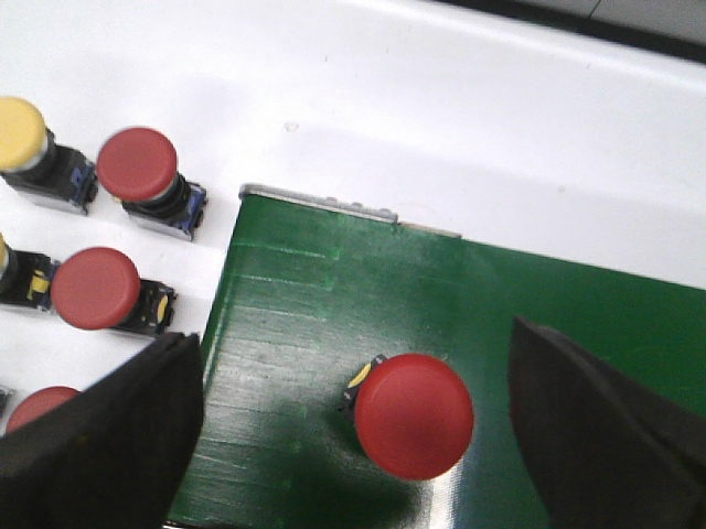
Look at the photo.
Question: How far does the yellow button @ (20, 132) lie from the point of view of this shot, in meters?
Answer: Somewhere near 0.261 m.

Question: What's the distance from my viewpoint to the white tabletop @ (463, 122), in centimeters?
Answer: About 36.3 cm.

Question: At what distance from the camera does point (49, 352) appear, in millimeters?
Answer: It's about 305 mm away.

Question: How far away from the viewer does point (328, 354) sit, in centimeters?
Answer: The camera is 24.8 cm from point (328, 354).

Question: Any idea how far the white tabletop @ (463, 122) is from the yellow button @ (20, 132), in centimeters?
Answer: Roughly 25.6 cm in a straight line.

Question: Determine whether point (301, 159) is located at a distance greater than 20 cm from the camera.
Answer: Yes.

